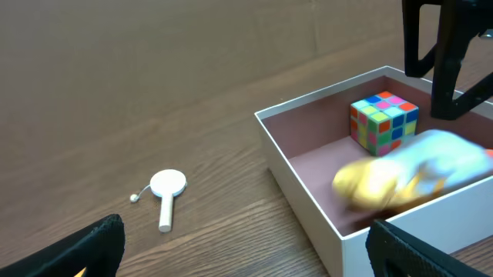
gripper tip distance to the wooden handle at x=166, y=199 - 26.2 centimetres
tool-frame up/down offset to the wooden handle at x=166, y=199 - down by 14.5 centimetres
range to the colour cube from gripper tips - 27.2 centimetres
